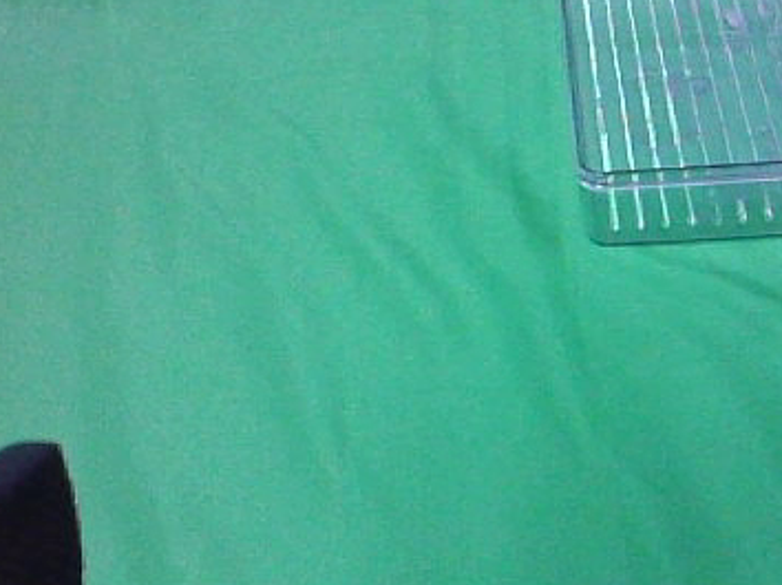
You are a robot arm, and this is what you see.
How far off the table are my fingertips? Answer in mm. The tips are 247 mm up.
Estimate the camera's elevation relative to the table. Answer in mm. The camera is at 361 mm.
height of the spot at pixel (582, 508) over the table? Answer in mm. Its height is 0 mm.
